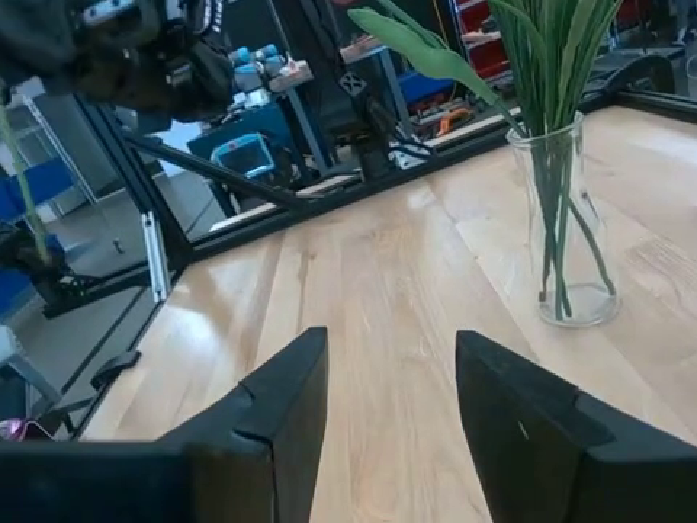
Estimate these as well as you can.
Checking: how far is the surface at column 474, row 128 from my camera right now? The depth is 80.1 cm.
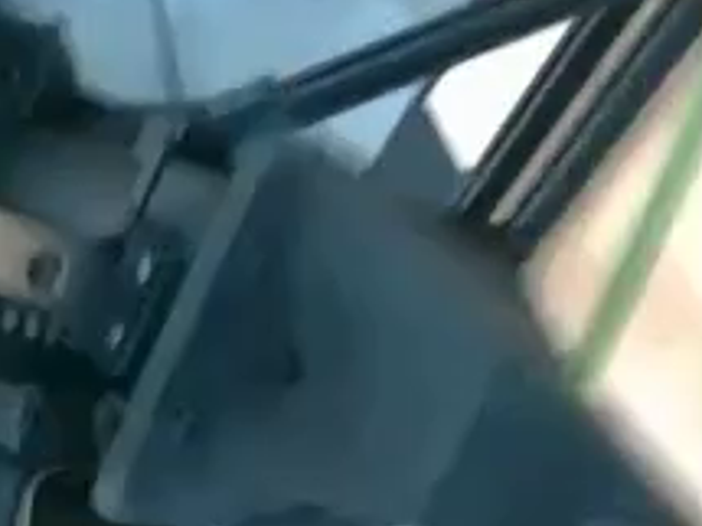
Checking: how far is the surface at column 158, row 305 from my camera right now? The depth is 15.2 cm.
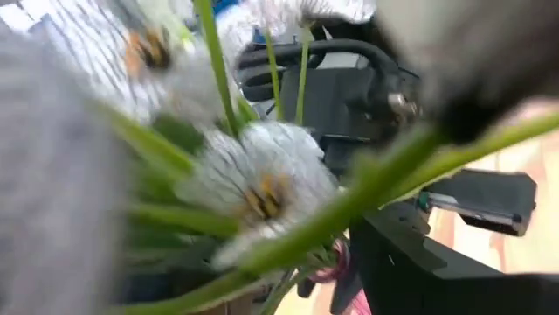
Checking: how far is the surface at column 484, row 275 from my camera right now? The depth is 5.0 cm.
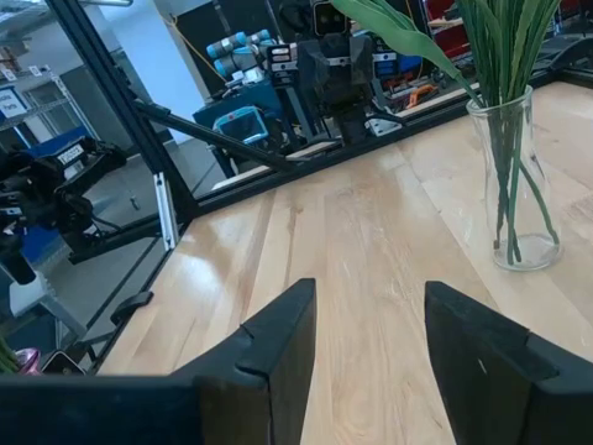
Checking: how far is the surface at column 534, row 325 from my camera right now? The depth is 26.7 cm.
